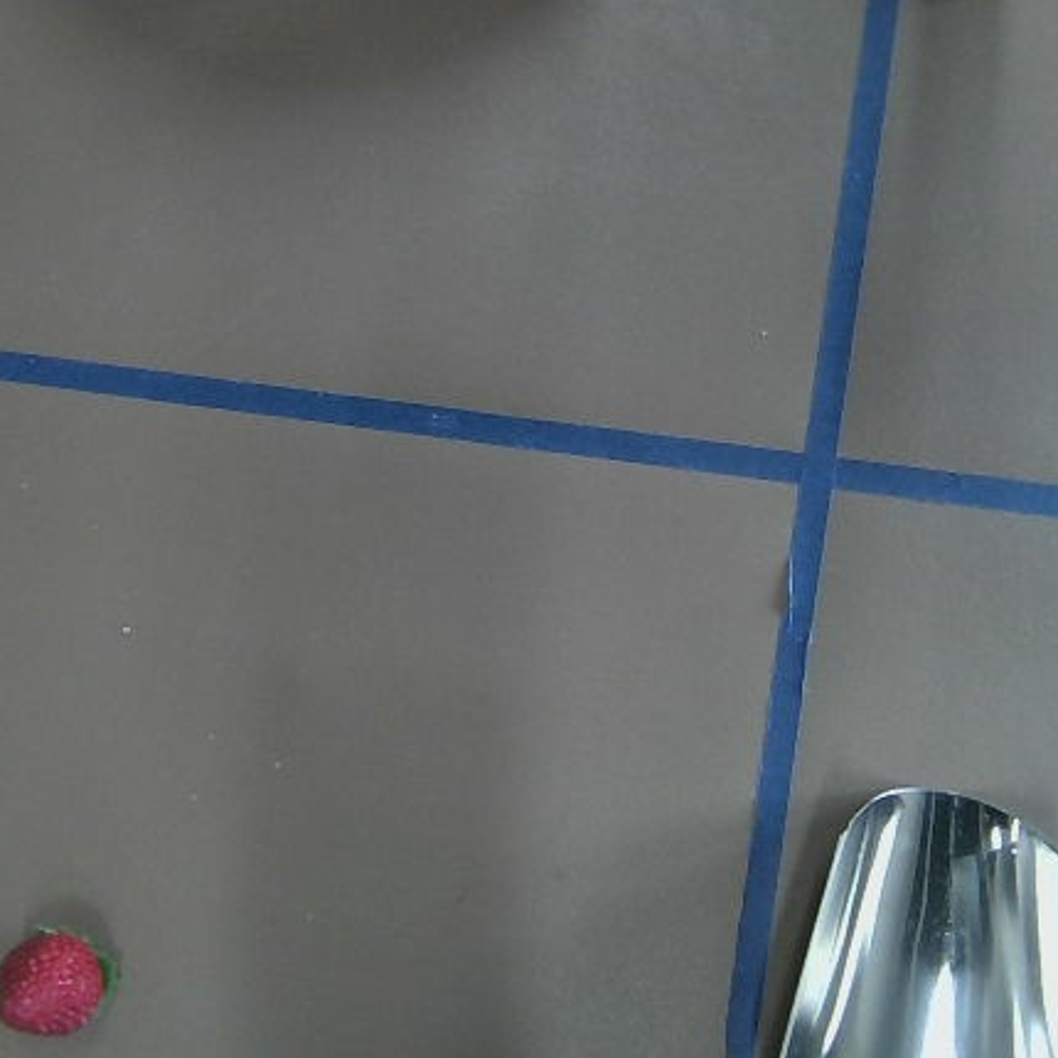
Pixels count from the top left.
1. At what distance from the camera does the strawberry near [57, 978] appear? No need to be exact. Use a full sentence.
The strawberry near [57, 978] has a depth from the camera of 35 centimeters.
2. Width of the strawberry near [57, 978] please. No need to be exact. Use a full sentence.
The width of the strawberry near [57, 978] is 3 centimeters.
